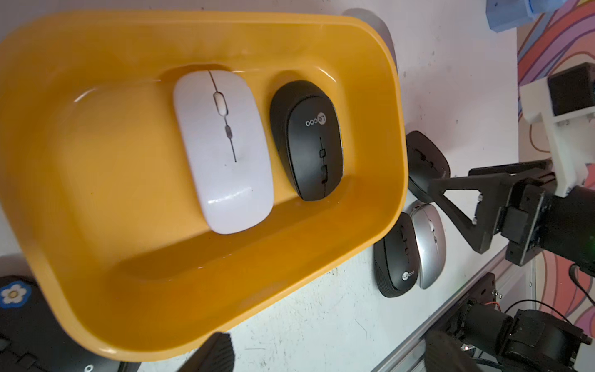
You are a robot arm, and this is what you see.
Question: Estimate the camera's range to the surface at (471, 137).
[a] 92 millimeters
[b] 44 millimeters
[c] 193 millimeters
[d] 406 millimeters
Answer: d

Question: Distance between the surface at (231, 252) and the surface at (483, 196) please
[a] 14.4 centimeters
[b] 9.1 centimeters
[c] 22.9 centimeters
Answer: c

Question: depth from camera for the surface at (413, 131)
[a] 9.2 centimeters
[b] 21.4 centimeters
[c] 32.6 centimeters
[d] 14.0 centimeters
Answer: c

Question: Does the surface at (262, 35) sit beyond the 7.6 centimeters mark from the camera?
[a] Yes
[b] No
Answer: a

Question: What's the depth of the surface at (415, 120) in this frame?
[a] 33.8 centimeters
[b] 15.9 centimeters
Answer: a

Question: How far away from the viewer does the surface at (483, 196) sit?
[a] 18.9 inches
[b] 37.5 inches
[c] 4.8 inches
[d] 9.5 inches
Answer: d

